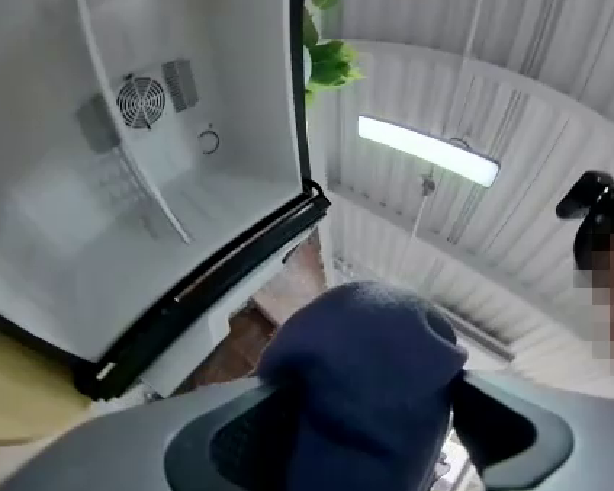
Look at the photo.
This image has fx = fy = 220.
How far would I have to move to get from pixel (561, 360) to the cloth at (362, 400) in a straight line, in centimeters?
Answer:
381.3
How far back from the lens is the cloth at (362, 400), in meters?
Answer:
0.082
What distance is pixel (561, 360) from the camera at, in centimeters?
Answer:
143.5
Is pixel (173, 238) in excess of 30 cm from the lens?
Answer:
Yes
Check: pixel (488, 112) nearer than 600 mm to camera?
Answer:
No
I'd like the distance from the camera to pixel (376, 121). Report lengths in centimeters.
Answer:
158.2
